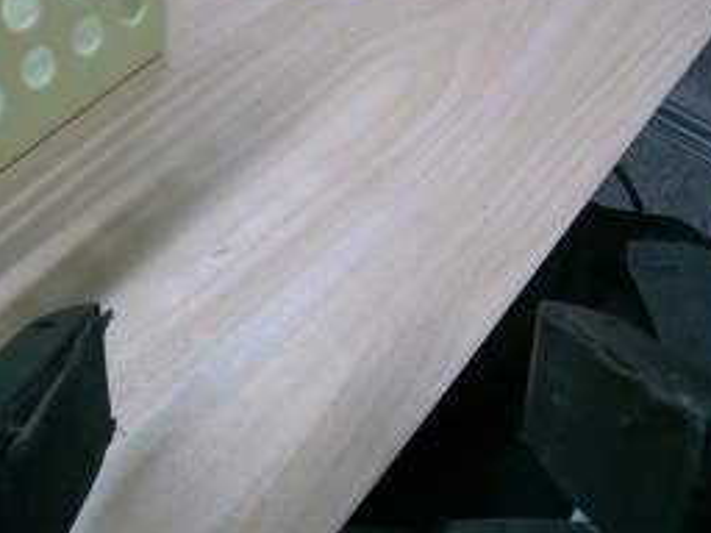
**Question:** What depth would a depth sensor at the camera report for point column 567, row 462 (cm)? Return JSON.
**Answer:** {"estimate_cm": 9.1}

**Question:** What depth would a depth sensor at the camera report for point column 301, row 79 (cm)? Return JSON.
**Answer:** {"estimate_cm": 17.5}

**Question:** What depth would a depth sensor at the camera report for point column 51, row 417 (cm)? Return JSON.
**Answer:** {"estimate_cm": 6.8}

